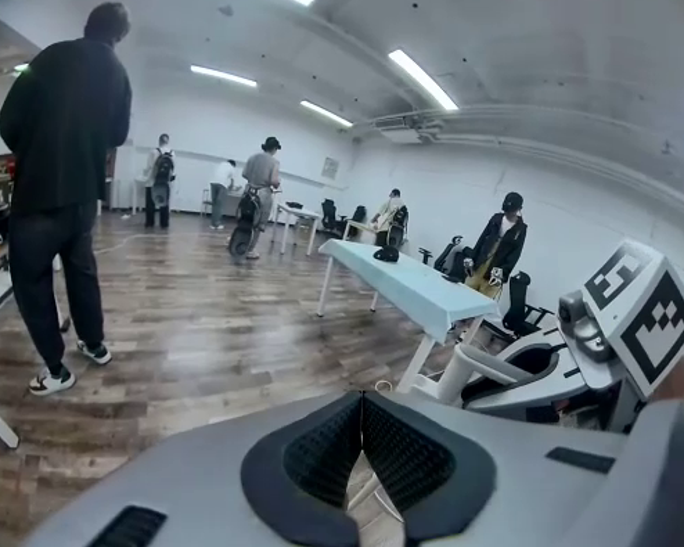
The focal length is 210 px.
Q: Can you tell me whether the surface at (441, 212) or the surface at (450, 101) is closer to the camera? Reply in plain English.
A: When the surface at (441, 212) and the surface at (450, 101) are compared by distance to the camera, the closer is the surface at (450, 101).
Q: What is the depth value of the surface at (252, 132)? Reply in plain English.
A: The z-distance from the camera to the surface at (252, 132) is 14.6 feet.
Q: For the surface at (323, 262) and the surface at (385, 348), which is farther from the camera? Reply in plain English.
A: Of the surface at (323, 262) and the surface at (385, 348), the one sitting further away is the surface at (323, 262).
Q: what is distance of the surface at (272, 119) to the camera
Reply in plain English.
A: As far as I can tell, the surface at (272, 119) is 14.9 feet from the camera.
